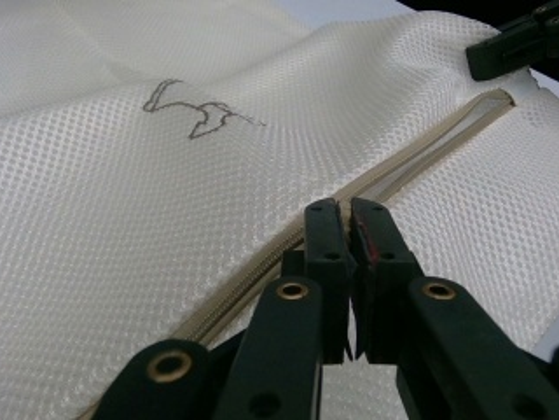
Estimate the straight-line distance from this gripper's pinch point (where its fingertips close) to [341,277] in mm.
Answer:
34

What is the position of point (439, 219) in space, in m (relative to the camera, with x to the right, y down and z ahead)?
(0.075, 0.004, 0.172)

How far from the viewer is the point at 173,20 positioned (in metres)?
0.360

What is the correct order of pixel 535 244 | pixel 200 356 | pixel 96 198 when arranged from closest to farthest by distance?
pixel 200 356
pixel 535 244
pixel 96 198

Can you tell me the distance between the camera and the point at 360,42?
0.877 ft

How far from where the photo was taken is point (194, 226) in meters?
0.180

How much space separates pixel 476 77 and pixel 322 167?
12.8 cm

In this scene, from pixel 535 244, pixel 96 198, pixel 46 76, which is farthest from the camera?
pixel 46 76

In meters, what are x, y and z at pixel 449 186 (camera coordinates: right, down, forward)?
(0.083, -0.012, 0.179)

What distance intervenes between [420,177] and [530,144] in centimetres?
8.3

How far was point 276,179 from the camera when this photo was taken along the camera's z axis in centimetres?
18.1

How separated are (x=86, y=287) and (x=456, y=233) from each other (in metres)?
0.175

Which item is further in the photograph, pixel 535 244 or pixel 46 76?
pixel 46 76

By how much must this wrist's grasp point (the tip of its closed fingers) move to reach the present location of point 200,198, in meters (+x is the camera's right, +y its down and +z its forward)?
(-0.057, -0.013, 0.081)

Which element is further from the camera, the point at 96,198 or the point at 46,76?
the point at 46,76

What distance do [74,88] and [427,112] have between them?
0.240 meters

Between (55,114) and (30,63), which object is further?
(30,63)

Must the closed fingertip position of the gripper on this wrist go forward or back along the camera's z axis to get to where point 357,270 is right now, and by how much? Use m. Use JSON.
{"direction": "back", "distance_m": 0.024}

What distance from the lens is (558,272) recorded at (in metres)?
0.168

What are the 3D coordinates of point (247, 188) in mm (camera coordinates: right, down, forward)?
(-15, -10, 183)

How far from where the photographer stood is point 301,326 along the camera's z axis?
0.064 m

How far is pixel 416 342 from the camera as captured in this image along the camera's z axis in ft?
0.216

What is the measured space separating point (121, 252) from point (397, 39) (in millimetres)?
208

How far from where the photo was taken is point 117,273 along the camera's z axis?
0.600 feet

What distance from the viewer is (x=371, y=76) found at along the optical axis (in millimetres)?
235

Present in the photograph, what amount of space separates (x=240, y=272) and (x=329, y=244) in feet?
0.196

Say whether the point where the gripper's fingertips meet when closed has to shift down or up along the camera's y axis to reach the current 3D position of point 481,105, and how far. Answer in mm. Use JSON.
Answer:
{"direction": "up", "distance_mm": 71}
